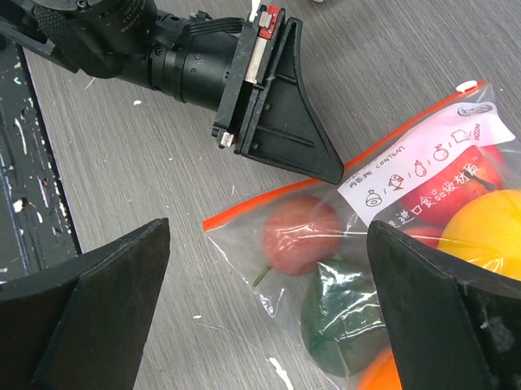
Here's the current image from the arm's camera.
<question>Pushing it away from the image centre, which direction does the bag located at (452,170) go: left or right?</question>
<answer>Right.</answer>
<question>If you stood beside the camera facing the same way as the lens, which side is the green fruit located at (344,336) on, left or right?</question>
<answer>Right.</answer>
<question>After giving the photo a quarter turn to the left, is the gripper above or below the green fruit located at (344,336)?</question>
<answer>Below.</answer>
